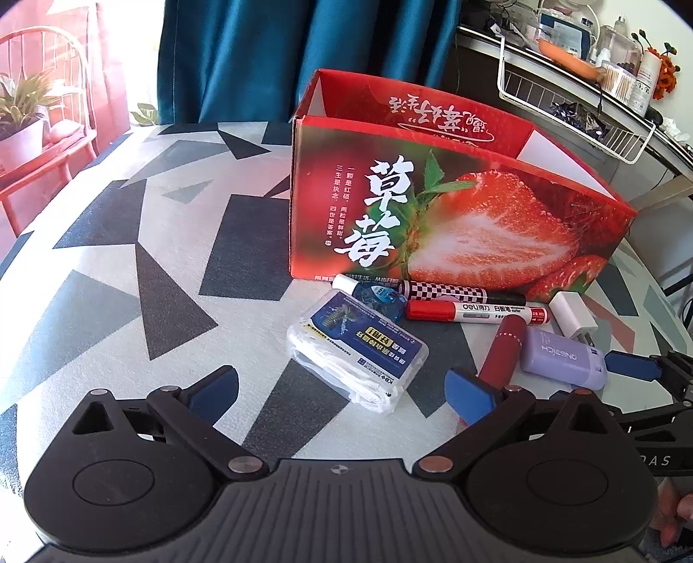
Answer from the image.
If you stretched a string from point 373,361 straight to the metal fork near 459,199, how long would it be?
not in frame
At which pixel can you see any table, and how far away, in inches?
130,260, 9.4 inches
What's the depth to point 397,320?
9.1 inches
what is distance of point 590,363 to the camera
8.0 inches
